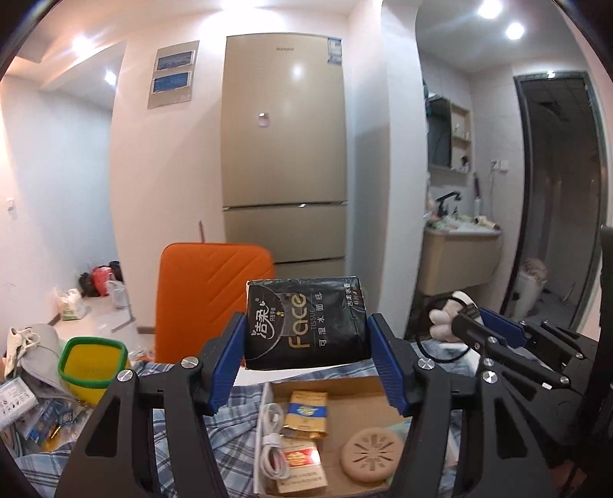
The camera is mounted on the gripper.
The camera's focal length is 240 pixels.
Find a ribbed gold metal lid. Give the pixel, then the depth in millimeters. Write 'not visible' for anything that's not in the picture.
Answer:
not visible
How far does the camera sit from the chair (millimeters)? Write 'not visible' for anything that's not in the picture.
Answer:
Measured from the camera, the chair is 559 mm away.
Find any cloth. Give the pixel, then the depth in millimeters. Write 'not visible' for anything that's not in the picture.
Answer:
x=238, y=402, 306 mm
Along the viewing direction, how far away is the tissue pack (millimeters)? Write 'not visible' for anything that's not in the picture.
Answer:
The z-distance from the camera to the tissue pack is 110 mm.
